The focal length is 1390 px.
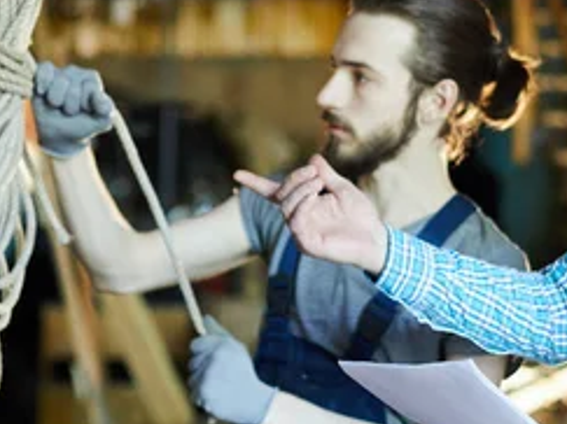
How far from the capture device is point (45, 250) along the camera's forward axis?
6002 mm

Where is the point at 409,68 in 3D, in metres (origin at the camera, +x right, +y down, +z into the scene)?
(0.19, -0.21, 2.04)

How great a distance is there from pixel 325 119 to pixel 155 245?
33 centimetres

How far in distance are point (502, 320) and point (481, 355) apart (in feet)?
0.85

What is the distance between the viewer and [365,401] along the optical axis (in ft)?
6.53

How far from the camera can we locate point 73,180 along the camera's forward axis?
205 cm

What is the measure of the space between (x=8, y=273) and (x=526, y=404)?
2566 millimetres

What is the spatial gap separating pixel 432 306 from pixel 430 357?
1.14 feet

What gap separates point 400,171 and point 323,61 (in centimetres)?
649

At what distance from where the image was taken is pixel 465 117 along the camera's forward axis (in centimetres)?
218

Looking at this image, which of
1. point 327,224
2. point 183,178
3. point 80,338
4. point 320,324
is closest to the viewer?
point 327,224

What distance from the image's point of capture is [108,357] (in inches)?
246

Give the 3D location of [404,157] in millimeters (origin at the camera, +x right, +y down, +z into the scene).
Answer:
(181, -82, 2067)

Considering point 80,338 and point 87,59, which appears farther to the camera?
point 87,59

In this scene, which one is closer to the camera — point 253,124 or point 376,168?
point 376,168

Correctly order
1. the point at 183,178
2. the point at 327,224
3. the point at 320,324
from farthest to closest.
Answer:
1. the point at 183,178
2. the point at 320,324
3. the point at 327,224

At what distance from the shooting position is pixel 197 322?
1.85 meters

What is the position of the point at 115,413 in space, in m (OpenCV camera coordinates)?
(-0.69, 0.83, 5.82)

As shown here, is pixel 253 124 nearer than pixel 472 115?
No

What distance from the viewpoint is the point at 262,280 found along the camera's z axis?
6.87 meters

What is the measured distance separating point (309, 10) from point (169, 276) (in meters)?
5.98

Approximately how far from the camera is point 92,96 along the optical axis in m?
1.83

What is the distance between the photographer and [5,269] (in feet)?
5.52
